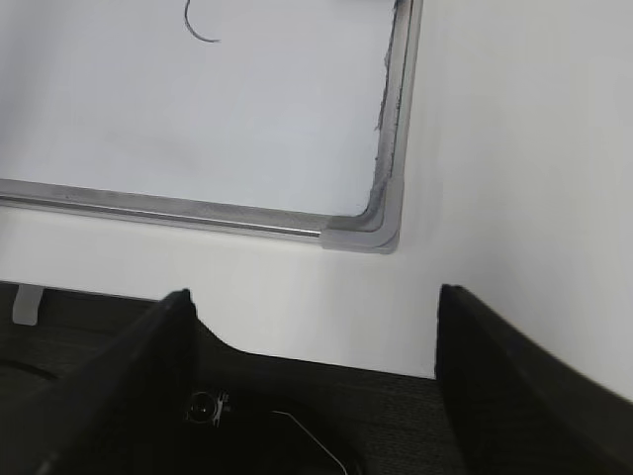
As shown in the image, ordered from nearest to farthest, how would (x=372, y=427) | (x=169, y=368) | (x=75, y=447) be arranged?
1. (x=75, y=447)
2. (x=169, y=368)
3. (x=372, y=427)

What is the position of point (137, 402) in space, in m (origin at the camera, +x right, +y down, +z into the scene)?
(-0.031, 0.031, 0.084)

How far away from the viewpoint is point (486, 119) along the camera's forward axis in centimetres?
33.8

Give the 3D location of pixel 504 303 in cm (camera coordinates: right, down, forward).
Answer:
(11.5, 5.2, 30.2)

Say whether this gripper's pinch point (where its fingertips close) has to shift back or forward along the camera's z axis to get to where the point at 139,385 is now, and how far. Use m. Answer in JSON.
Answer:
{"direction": "back", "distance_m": 0.036}

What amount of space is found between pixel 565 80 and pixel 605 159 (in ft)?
0.204

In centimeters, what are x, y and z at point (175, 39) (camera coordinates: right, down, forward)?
(-11.4, -14.4, 39.1)

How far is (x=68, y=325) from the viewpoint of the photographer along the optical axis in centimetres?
96.8

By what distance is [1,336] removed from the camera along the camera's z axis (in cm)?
98.6

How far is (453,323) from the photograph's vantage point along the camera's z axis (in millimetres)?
106

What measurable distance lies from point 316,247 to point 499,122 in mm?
153

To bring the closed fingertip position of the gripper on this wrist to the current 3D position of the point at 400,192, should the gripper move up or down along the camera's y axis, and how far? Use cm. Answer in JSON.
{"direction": "up", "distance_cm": 4.3}

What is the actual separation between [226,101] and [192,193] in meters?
0.076

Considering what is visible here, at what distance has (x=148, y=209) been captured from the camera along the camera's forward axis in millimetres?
347

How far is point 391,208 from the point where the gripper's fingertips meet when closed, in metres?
0.203

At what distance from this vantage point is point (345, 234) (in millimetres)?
315

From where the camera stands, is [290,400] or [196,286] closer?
[196,286]

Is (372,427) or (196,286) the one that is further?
(372,427)

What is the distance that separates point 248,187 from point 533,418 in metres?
0.288

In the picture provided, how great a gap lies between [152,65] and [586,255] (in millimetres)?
341

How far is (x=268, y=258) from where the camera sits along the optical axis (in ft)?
1.095

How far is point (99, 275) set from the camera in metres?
0.349

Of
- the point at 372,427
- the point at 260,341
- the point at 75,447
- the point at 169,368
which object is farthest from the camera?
the point at 372,427

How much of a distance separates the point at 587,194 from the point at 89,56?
387 mm

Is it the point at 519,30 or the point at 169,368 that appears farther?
the point at 519,30

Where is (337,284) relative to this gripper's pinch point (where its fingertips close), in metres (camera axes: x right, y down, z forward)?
(0.014, 0.018, 0.201)

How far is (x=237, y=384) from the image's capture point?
0.922 metres
